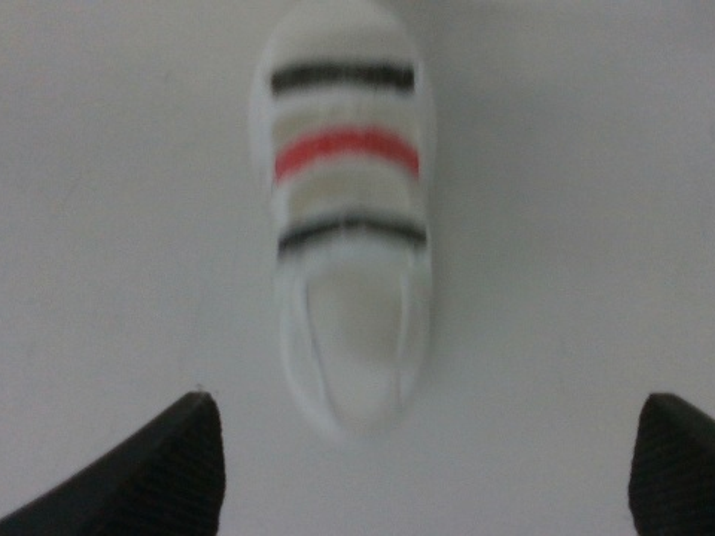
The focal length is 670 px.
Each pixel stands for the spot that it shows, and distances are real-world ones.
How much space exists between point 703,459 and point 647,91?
0.531 ft

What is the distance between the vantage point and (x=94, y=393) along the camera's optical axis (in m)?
0.214

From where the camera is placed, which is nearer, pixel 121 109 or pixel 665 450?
pixel 665 450

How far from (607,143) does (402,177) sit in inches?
3.29

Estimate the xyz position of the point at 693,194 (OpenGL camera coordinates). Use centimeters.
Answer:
(11.4, 2.5, -22.5)

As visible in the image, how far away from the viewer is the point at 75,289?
8.33 inches

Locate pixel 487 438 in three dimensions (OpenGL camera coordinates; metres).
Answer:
(0.044, -0.058, -0.226)

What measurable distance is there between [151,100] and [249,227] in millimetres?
48

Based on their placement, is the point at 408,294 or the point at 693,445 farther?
the point at 408,294

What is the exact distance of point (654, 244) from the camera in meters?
0.226

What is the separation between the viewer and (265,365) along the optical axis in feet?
0.713

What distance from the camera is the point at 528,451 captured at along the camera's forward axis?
0.228m

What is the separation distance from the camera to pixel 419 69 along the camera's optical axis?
190 mm

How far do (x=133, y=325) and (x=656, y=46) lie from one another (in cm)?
19.2

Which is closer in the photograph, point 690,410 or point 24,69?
point 690,410

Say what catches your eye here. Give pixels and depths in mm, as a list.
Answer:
- small white strapped shoe (346,224): 177 mm

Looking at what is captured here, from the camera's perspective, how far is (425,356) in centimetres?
22.0

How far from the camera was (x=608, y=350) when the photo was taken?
228mm
